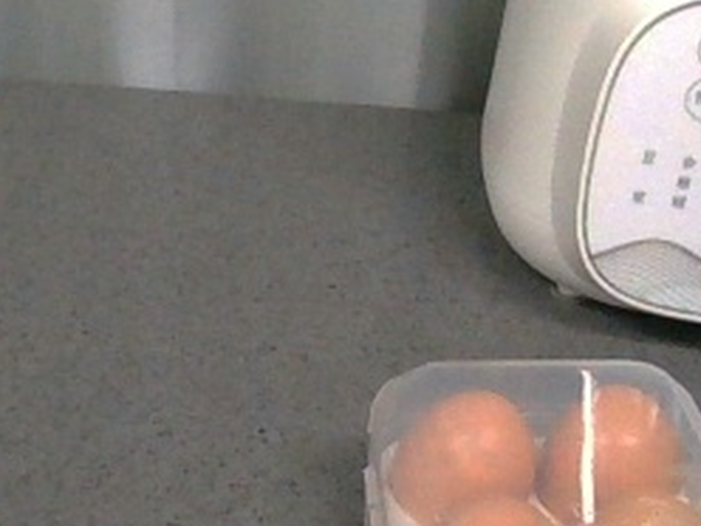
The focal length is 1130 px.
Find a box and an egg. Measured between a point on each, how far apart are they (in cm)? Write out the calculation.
Box: at (572, 487), depth ≈ 31.2 cm
Egg: at (470, 445), depth ≈ 32.3 cm
Offset in the image plane ≈ 2.9 cm
Depth offset = 32.3 - 31.2 = 1.1 cm
Total distance = sqrt(offset in the image plane^2 + depth offset^2) = sqrt(2.9^2 + 1.1^2) = 3.1 cm
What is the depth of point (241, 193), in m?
0.597
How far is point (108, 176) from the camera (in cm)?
60.6
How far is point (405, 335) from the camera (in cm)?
47.8
